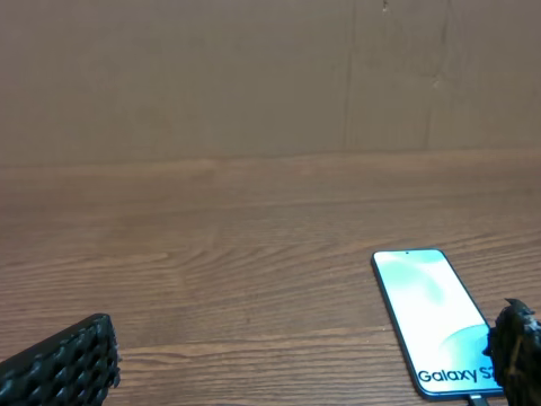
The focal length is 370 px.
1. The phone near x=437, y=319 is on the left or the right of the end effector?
right
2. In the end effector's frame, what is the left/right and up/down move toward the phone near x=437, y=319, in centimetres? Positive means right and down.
(11.9, 14.8)
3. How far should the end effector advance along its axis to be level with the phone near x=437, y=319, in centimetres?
16.0
